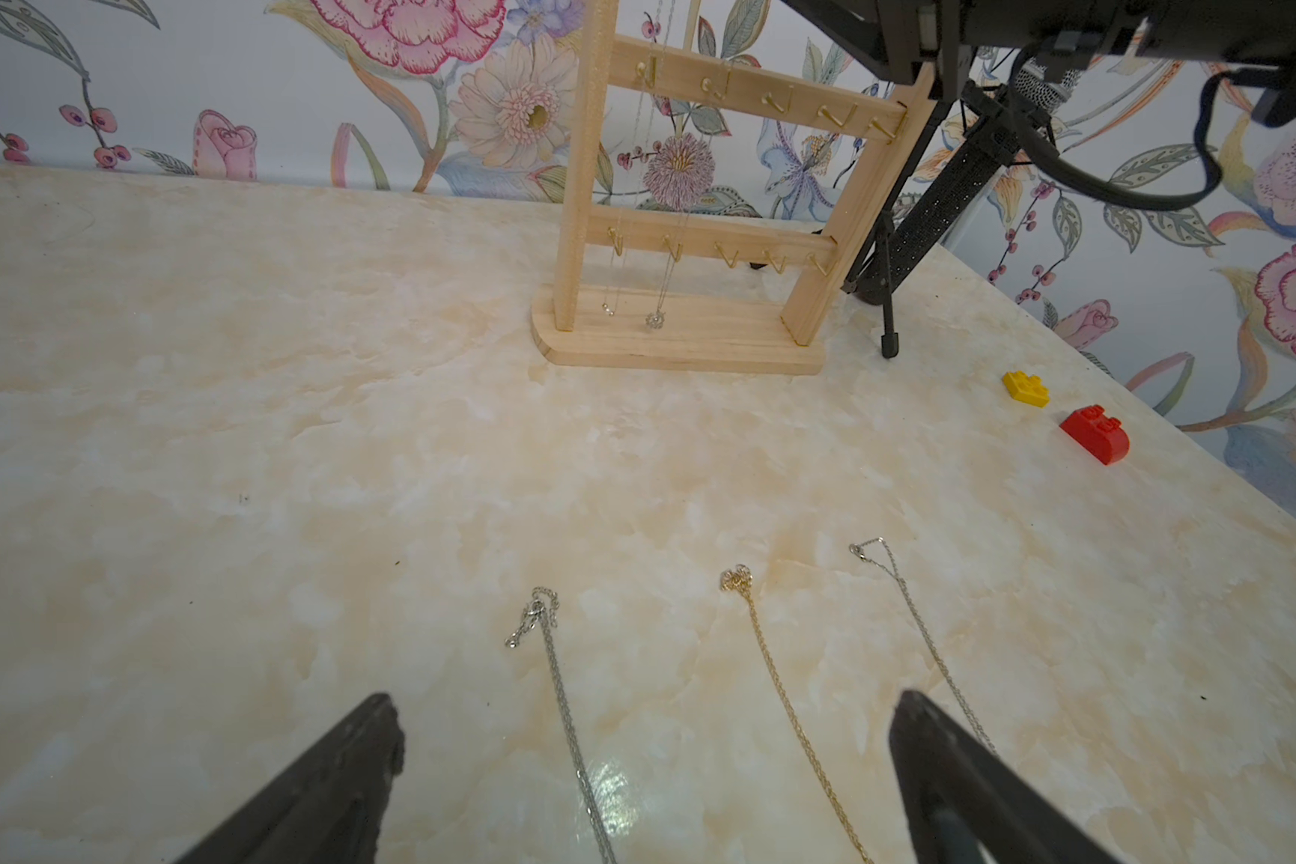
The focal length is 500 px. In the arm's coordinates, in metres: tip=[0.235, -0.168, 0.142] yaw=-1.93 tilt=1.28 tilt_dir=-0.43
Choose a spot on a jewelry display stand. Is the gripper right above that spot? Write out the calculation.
Jewelry display stand: at (712, 332)
Going straight down, the gripper lands at: (566, 856)
Offset right in the image ≈ 0.083 m
Offset up in the image ≈ 0.325 m
Image right, in the arm's axes = (cos(yaw), sin(yaw)) = (cos(-1.93), sin(-1.93)) = (-0.352, -0.936)
Image up, in the arm's axes = (-sin(yaw), cos(yaw)) = (0.936, -0.352)
Move = offset right × image right + offset up × image up = 0.083 × (-0.352, -0.936) + 0.325 × (0.936, -0.352) = (0.275, -0.192) m
Goal = tip + move = (0.235, -0.168) + (0.275, -0.192) = (0.510, -0.360) m
Length of the move = √(0.275² + (-0.192)²) = 0.335 m
Lined up (within 0.02 m)? 0.335 ≥ 0.02, so no
